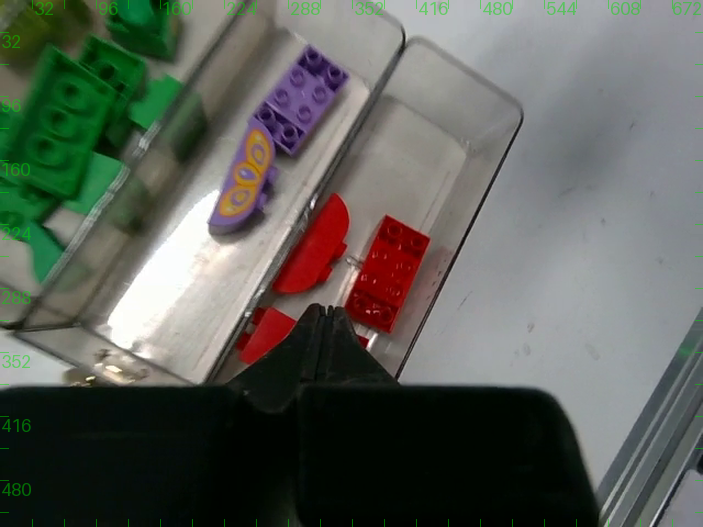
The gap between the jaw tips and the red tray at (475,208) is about 125 millimeters.
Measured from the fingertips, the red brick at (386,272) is 109 millimeters away.
